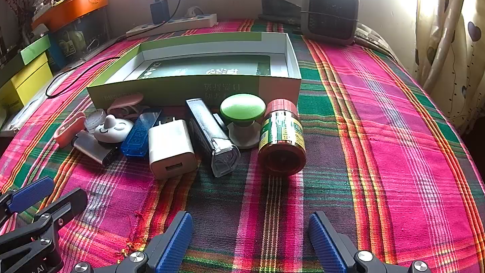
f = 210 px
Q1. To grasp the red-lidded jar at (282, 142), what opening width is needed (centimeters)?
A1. The red-lidded jar at (282, 142) is approximately 2.9 centimeters in width.

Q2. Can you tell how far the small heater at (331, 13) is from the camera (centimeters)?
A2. In this image, the depth of the small heater at (331, 13) is roughly 30.4 centimeters.

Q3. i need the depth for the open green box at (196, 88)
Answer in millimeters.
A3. The open green box at (196, 88) has a depth from the camera of 182 millimeters.

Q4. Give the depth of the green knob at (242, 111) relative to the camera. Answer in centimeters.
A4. The distance between the lens and the green knob at (242, 111) is 14.5 centimeters.

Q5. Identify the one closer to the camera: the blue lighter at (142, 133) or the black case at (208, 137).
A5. In the depth comparison of the blue lighter at (142, 133) and the black case at (208, 137), the closer one is the black case.

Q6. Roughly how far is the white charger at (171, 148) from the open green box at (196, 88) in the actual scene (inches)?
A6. The white charger at (171, 148) and the open green box at (196, 88) sit about 3.0 inches from each other.

